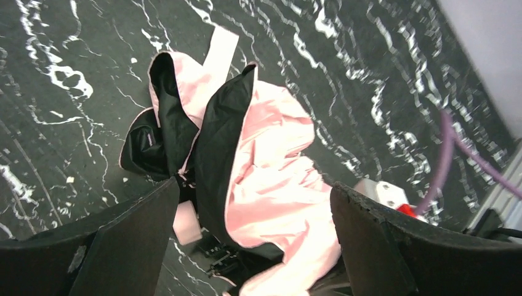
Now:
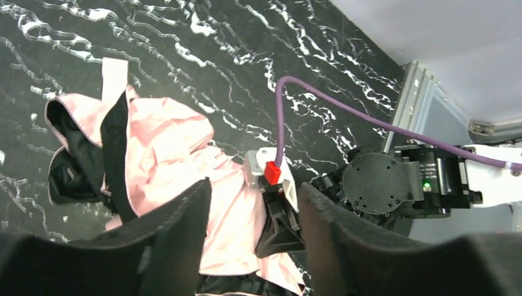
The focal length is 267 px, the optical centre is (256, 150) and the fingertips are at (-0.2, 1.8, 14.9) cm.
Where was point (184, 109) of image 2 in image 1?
[297, 107]
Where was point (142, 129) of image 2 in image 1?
[251, 116]
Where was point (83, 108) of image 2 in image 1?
[188, 72]
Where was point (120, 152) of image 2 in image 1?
[228, 138]
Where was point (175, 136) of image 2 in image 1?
[279, 134]
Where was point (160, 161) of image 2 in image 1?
[259, 160]
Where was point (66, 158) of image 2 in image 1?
[150, 122]
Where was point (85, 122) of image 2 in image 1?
[185, 88]
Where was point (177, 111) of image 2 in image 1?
[290, 106]
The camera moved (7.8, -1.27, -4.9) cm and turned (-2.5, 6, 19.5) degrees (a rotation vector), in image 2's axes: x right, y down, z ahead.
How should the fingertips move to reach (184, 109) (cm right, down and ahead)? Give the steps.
Same point in image 1: (297, 107)
Lens distortion: small
Corrected for the turn = (297, 107) rotated by (2.5, -6, -19.5) degrees = (251, 89)
Parallax in x = 251 - 184 = 67 px
Pixels from centre = 251 - 256 = -5 px
Depth = (focal length · move right - pixels from centre · move ahead) / parallax = (267 · 7.8 - (-5) · (-4.9)) / 67 = (2082.6 - 24.5) / 67 = 2058.1 / 67 = 30.7 cm
Right of the camera = (x - centre x) · depth / focal length = (184 - 256) · 30.7 / 267 = -8.3 cm
Down from the camera = (y - centre y) · depth / focal length = (109 - 150) · 30.7 / 267 = -4.7 cm
Offset = (right, down, depth) - fingertips = (-8.3, -4.7, 30.7) - (-0.2, 1.8, 14.9) = (-8.1, -6.5, 15.8) cm
Between the fingers? no
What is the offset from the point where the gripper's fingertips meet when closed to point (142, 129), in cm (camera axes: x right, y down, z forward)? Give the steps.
Same point in image 1: (251, 116)
Lens distortion: small
Corrected for the turn = (251, 116) rotated by (2.5, -6, -19.5) degrees = (210, 112)
Parallax in x = 210 - 142 = 68 px
Pixels from centre = 210 - 256 = -46 px
Depth = (focal length · move right - pixels from centre · move ahead) / parallax = (267 · 7.8 - (-46) · (-4.9)) / 68 = (2082.6 - 225.4) / 68 = 1857.2 / 68 = 27.3 cm
Right of the camera = (x - centre x) · depth / focal length = (142 - 256) · 27.3 / 267 = -11.7 cm
Down from the camera = (y - centre y) · depth / focal length = (129 - 150) · 27.3 / 267 = -2.1 cm
Offset = (right, down, depth) - fingertips = (-11.7, -2.1, 27.3) - (-0.2, 1.8, 14.9) = (-11.5, -3.9, 12.4) cm
Between the fingers? no
